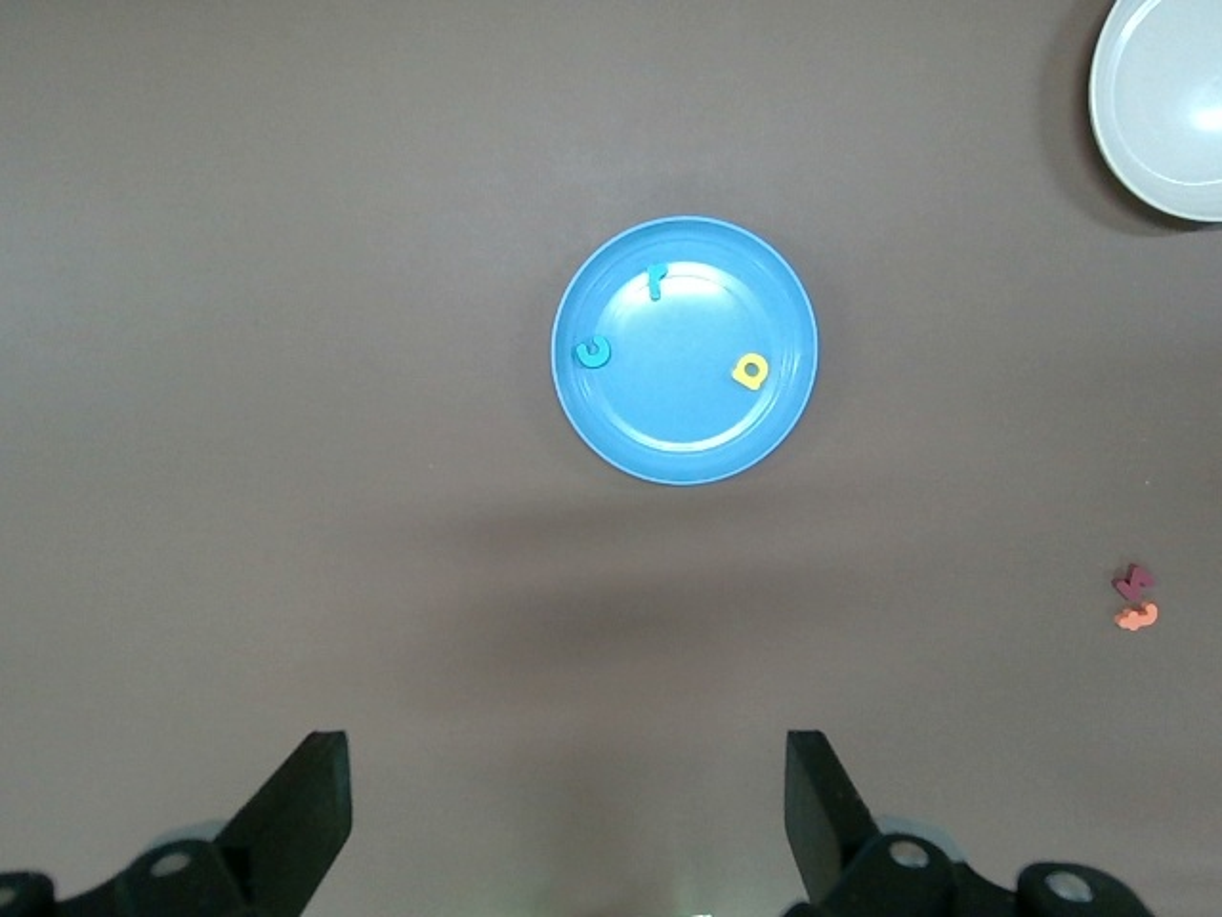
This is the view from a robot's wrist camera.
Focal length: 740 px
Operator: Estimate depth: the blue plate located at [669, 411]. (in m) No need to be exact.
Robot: 0.58
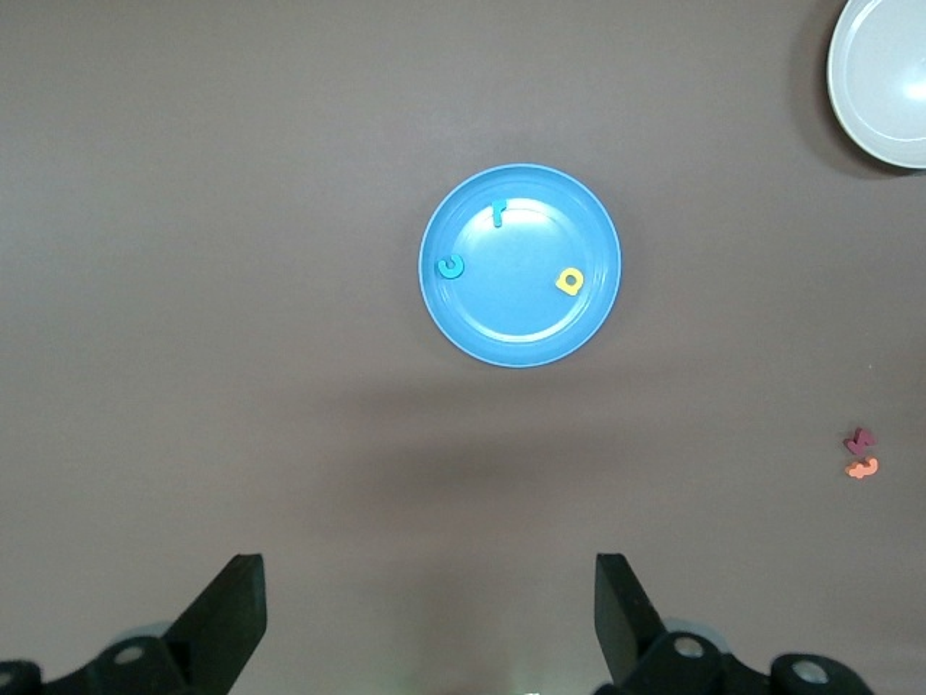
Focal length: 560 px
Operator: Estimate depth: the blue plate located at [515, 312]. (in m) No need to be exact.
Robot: 0.58
